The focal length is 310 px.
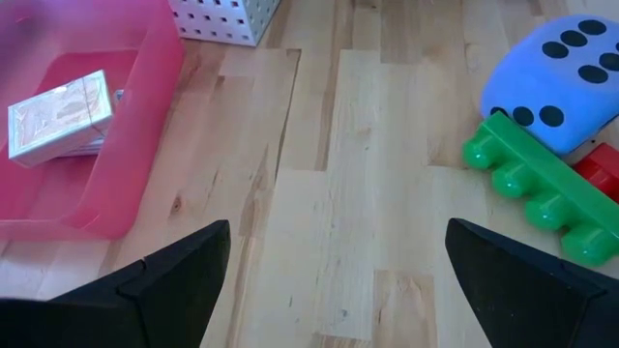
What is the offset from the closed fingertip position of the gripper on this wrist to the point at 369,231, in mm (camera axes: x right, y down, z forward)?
(36, 24, 139)

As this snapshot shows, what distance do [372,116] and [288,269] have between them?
16.1 centimetres

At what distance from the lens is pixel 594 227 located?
0.690 ft

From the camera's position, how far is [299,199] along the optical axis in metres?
0.267

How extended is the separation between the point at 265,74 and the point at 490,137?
0.745 ft

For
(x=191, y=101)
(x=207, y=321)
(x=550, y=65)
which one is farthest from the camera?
(x=191, y=101)

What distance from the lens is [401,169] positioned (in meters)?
0.272

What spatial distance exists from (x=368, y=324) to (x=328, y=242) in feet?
0.213

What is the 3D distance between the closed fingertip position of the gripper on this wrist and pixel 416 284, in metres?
0.147

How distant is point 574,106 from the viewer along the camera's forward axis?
206mm

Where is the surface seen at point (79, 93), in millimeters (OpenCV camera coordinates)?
(-218, -79, 291)

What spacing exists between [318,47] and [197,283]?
1.059 ft

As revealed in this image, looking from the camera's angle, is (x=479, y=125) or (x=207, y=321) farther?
(x=479, y=125)

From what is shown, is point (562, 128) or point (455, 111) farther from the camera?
point (455, 111)

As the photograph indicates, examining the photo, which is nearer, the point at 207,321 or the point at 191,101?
the point at 207,321

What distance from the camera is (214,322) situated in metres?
0.227

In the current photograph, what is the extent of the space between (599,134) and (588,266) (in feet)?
0.415

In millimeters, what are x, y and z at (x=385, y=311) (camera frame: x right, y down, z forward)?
(52, 96, 221)

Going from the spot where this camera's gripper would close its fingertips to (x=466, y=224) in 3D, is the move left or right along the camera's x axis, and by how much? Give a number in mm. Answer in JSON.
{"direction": "right", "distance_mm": 39}

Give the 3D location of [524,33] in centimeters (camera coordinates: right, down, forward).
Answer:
(23.0, -15.5, 33.5)

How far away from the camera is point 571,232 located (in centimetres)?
21.9

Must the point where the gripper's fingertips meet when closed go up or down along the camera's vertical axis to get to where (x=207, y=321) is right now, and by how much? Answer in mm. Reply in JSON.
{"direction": "down", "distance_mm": 23}

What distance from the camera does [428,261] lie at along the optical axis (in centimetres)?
23.4

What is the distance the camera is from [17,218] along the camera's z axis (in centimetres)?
28.0

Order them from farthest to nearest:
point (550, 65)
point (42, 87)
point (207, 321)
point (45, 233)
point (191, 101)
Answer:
point (42, 87) > point (191, 101) > point (45, 233) > point (550, 65) > point (207, 321)

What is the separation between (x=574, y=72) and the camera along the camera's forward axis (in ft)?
0.675

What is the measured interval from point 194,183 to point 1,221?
0.128m
